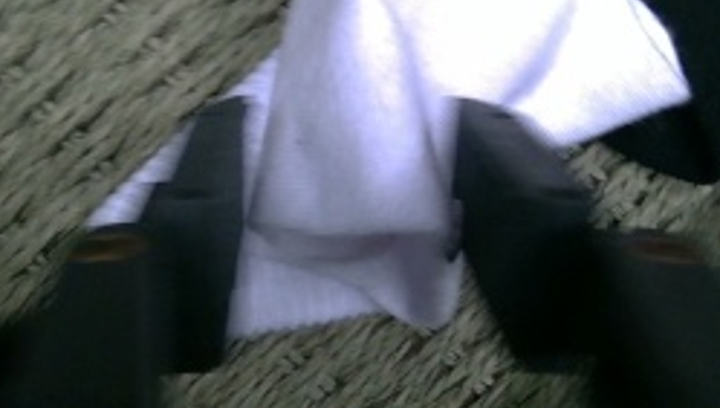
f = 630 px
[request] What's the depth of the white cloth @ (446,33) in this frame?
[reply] ~9.4 cm
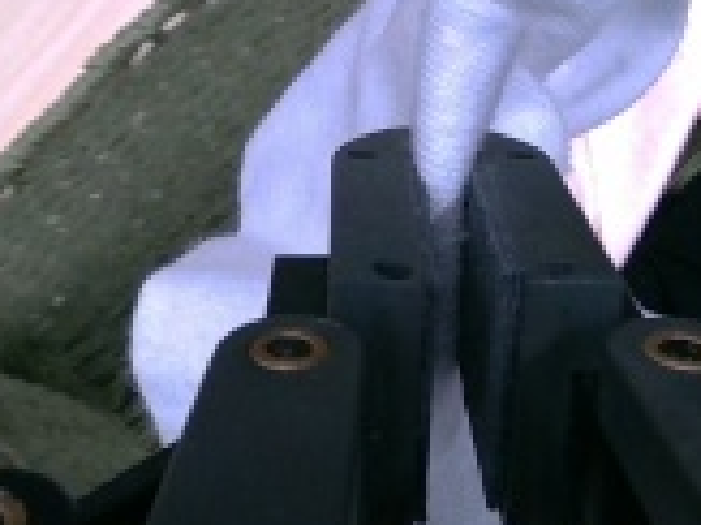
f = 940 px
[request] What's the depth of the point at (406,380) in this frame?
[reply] ~8.6 cm
